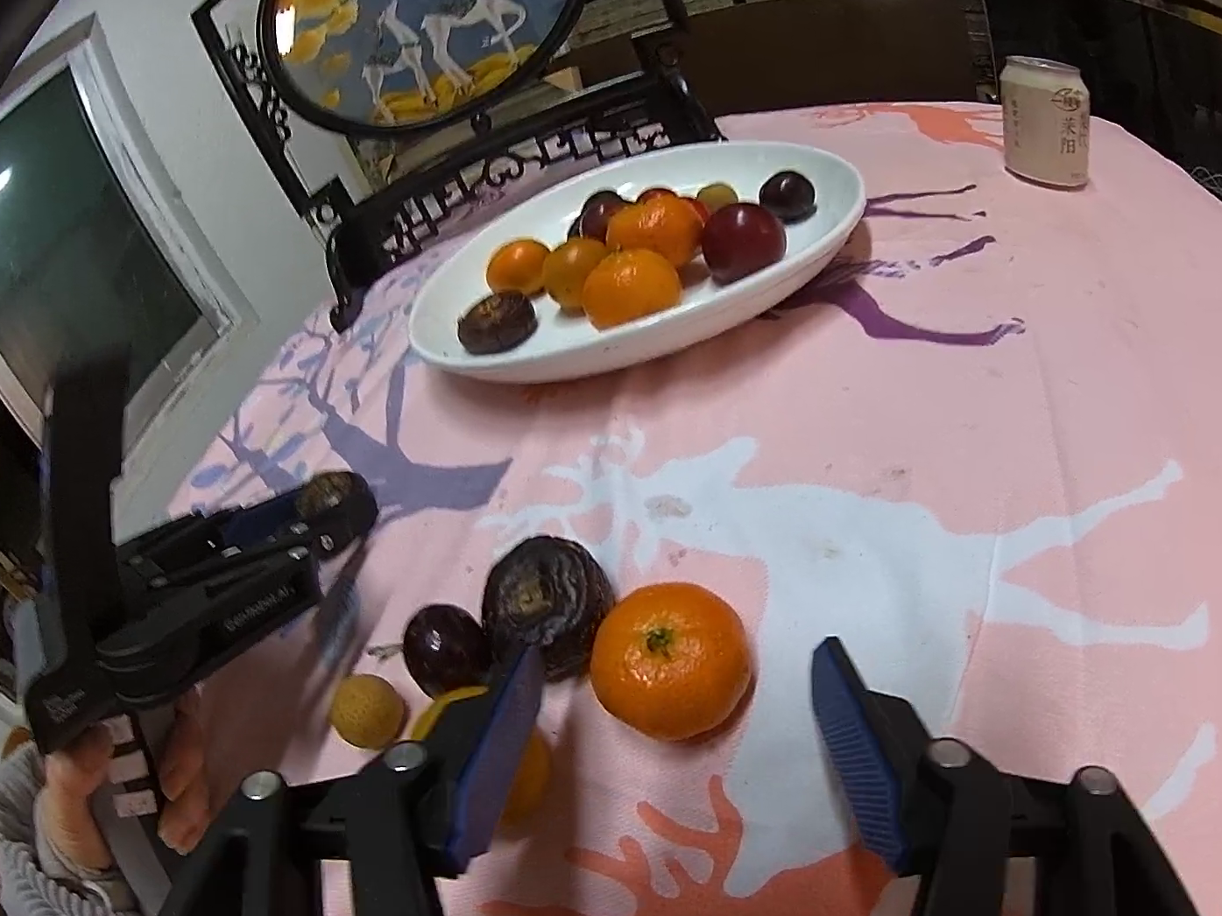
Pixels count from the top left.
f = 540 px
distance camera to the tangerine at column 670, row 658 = 0.11 m
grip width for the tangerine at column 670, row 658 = 0.04 m
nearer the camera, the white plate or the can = The white plate
